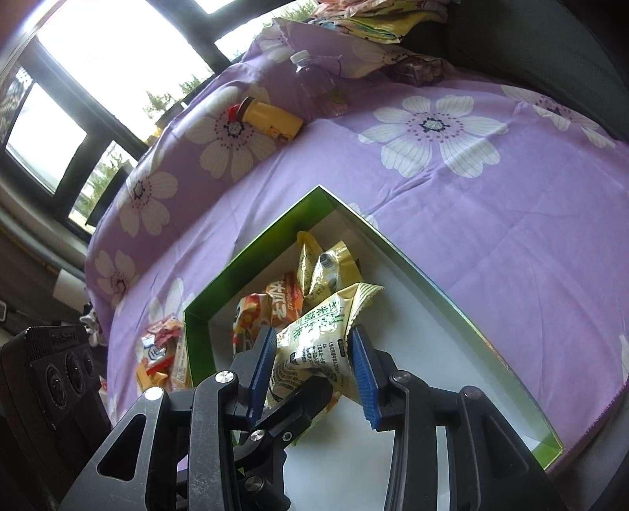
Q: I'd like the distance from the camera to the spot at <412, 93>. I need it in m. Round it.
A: 0.37 meters, roughly.
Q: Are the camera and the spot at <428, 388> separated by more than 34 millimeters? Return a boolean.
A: true
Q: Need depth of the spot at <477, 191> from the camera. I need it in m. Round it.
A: That's 0.21 meters.
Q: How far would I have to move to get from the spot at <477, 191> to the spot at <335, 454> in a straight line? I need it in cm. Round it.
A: roughly 29 centimeters
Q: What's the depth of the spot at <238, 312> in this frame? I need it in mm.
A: Around 219 millimeters.
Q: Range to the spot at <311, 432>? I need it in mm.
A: The spot at <311, 432> sits about 179 millimeters away.
